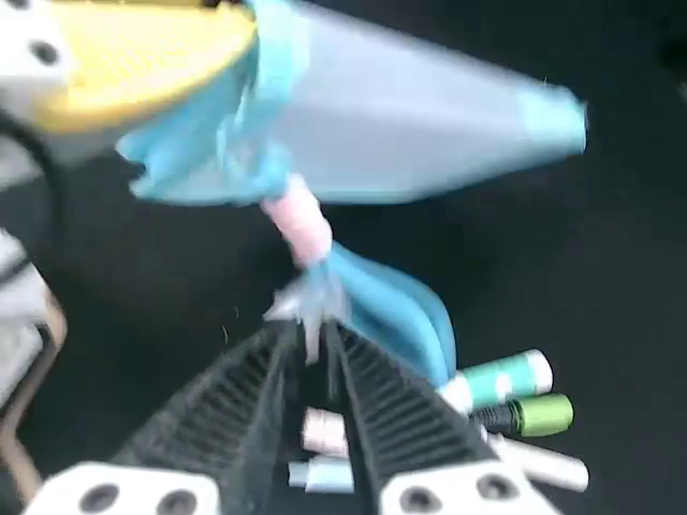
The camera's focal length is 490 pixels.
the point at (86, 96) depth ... 0.091 meters.
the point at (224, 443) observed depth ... 0.086 meters.
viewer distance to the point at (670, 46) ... 0.410 meters.
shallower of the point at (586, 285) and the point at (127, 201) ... The point at (127, 201).
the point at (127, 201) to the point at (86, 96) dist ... 0.233 meters.
